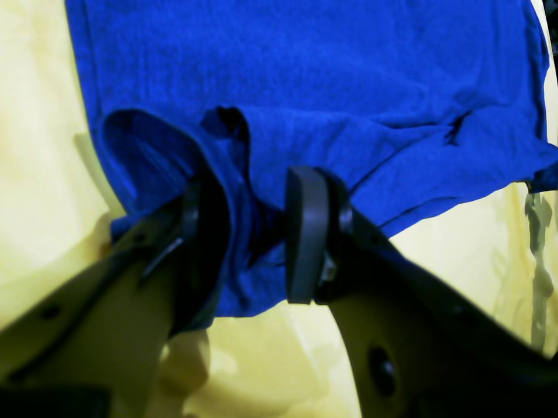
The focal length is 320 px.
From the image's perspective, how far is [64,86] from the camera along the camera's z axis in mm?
115

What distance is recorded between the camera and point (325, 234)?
8.9cm

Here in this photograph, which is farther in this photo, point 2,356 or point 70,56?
point 70,56

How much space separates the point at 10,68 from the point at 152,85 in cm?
5.0

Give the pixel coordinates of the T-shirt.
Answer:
(306, 93)

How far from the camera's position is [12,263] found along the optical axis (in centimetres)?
10.0

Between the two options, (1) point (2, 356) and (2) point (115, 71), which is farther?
(2) point (115, 71)

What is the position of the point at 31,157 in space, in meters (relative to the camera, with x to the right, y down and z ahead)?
(-0.087, -0.018, 0.107)

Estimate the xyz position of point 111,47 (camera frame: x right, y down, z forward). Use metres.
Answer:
(-0.068, -0.066, 0.126)

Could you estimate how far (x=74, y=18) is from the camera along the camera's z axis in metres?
0.117

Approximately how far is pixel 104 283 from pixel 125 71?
3.98 inches

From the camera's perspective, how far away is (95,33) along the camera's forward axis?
0.122m

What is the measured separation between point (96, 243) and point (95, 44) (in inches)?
3.10

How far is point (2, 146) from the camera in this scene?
0.336 feet

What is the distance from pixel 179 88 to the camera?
0.471 ft

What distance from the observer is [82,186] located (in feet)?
0.376
